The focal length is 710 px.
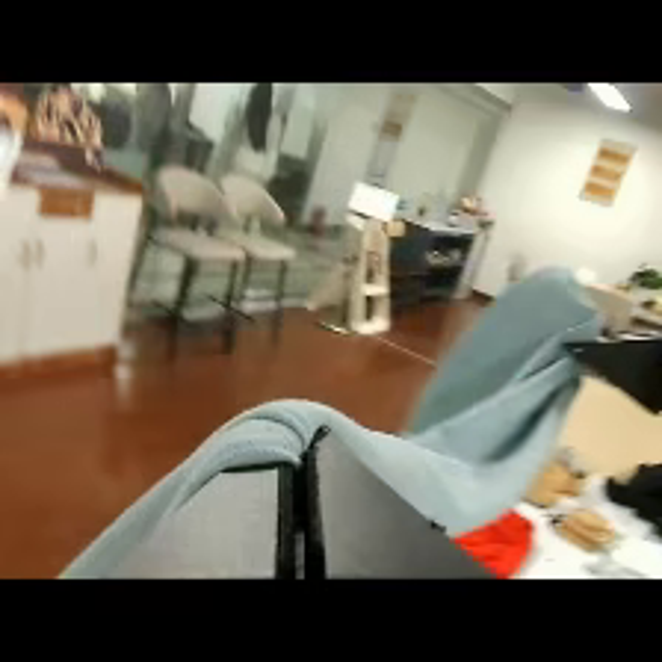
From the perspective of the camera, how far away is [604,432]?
2.65 metres

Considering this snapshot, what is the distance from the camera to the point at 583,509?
187.6 cm

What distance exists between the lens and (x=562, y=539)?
1767 millimetres

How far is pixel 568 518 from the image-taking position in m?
1.82

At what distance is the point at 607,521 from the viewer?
186.0cm

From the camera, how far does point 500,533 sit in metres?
1.59

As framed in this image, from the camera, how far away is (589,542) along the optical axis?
5.769ft

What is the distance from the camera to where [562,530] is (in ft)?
5.87

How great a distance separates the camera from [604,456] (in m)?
2.43
